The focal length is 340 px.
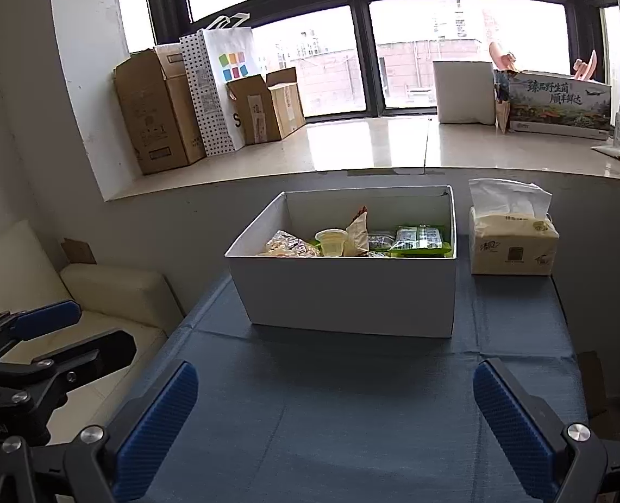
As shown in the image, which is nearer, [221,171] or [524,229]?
[524,229]

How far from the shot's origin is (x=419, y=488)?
23.6cm

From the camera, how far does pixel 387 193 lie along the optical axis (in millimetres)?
522

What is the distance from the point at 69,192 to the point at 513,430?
1295mm

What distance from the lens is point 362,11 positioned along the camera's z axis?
860 mm

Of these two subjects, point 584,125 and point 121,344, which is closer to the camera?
point 121,344

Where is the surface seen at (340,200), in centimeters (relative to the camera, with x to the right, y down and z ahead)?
(5.1, -8.6, 55.5)

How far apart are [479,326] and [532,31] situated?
992 millimetres

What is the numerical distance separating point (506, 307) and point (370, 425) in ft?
0.814

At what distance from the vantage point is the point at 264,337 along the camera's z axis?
1.496 feet

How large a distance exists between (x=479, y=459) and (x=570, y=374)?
157 millimetres

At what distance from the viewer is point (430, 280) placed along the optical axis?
345 mm

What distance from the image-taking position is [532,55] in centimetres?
75.5

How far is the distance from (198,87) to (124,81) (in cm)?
26.5

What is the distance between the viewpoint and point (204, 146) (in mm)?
979

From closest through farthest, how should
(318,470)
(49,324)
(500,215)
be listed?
(49,324) → (318,470) → (500,215)

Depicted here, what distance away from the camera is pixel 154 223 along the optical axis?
860 mm

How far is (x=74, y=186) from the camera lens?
0.919 meters

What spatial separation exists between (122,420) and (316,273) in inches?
12.72

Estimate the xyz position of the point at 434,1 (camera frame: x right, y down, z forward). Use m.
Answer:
(0.372, -0.797, 0.782)

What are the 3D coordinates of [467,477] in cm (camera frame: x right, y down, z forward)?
(14.2, 20.8, 23.0)

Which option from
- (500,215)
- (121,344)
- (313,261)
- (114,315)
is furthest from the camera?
(114,315)

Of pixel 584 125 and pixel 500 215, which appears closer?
pixel 500 215
